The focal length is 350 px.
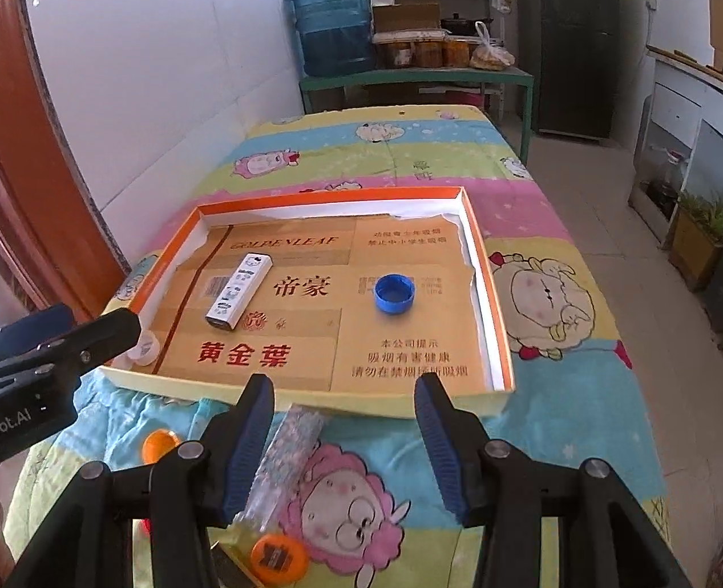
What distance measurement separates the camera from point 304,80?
104.4 centimetres

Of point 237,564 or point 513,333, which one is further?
point 513,333

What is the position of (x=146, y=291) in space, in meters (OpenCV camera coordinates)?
(-0.201, -0.002, 0.283)

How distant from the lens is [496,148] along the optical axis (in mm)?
484

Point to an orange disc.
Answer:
(279,557)

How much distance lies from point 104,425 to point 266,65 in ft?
2.987

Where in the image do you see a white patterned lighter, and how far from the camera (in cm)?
[240,292], 27.9 cm

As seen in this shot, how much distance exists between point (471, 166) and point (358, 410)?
0.373 meters

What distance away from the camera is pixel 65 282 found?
287 millimetres

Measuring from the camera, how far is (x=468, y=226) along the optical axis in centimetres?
31.0

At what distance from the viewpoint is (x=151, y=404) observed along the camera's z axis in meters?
0.222

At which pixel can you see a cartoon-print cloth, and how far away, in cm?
(538, 211), 35.5 cm

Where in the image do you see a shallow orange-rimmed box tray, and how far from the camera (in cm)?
(491, 292), 23.5 cm

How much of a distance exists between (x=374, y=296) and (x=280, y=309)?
0.076m

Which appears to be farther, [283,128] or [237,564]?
[283,128]

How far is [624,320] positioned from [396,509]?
102.5 cm

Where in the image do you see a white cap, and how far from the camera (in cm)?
(145,346), 25.4 cm

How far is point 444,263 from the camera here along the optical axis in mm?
299

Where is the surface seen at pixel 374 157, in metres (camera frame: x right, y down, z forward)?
(0.020, -0.198, 0.483)

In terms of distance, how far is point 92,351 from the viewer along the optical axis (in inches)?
4.27

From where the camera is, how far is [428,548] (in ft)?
0.489

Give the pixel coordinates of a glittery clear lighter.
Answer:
(287, 454)

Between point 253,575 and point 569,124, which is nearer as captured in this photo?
point 253,575
